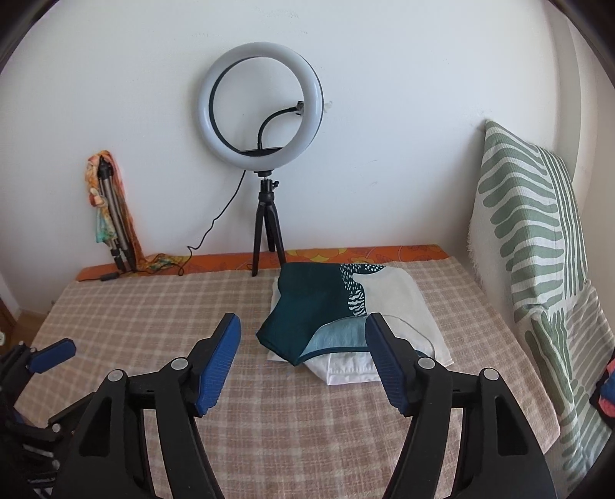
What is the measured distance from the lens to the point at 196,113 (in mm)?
377

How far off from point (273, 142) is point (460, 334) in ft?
1.763

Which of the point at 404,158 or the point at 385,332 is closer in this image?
the point at 385,332

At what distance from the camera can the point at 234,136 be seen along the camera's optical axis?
1.419ft

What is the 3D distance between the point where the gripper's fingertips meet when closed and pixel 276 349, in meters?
0.193

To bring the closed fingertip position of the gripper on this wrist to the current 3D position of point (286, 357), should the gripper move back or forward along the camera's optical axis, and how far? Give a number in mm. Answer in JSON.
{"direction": "forward", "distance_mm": 163}

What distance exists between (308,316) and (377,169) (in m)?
0.373

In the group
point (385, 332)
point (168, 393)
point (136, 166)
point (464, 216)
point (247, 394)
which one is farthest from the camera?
point (464, 216)

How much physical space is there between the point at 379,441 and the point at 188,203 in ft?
1.945

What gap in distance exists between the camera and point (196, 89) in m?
0.361

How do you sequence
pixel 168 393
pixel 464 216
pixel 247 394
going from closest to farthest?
pixel 168 393
pixel 247 394
pixel 464 216

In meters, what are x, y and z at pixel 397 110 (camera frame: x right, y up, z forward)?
(0.211, 0.319, 0.424)

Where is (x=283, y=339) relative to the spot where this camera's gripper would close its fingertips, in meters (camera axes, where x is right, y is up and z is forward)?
(-0.027, -0.079, 0.172)

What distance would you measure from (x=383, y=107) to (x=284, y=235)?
1.271ft

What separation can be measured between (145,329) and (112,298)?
0.598ft

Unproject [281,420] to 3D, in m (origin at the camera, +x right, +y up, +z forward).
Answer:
(-0.029, -0.223, 0.257)

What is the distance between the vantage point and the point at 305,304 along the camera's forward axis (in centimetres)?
35.0

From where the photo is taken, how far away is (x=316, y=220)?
569 millimetres

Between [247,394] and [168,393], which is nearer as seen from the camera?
[168,393]

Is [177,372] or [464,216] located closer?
[177,372]

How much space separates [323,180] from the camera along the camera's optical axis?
1.686 feet

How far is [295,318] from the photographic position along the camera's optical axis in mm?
321

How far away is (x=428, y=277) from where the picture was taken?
50.3cm

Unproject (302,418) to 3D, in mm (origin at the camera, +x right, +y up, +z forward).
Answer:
(-1, -221, 261)

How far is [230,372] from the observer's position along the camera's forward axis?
0.317 meters

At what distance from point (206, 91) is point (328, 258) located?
0.469 meters

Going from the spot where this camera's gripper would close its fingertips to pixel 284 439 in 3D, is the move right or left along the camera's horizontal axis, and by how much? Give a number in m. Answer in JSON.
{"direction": "left", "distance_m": 0.025}
